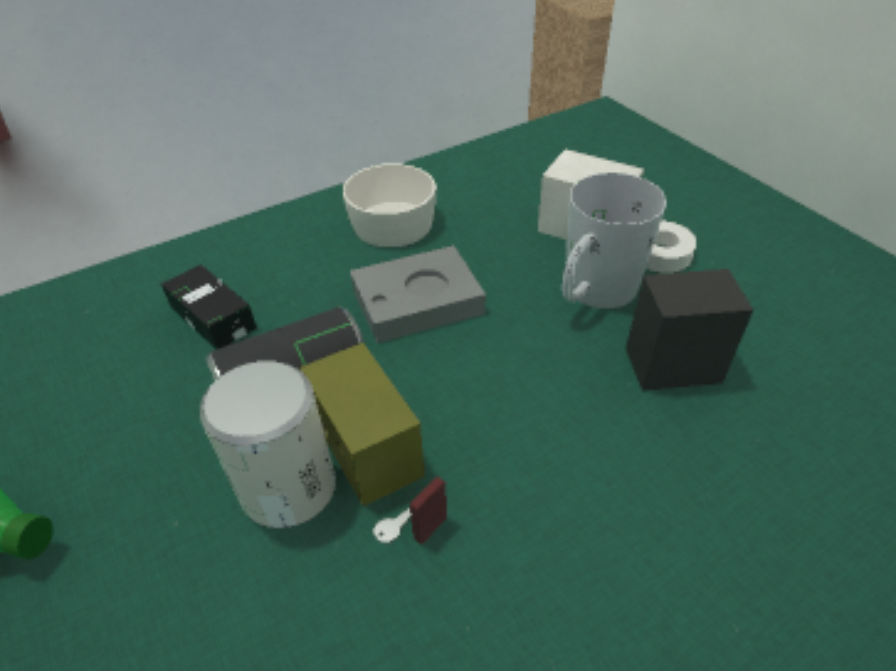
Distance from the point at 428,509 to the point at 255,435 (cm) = 13
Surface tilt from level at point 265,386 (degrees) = 0
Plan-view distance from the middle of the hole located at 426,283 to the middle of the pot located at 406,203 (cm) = 15
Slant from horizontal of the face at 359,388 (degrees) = 0
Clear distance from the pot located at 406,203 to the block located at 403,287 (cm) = 5
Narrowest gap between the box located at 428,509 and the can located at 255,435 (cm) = 7
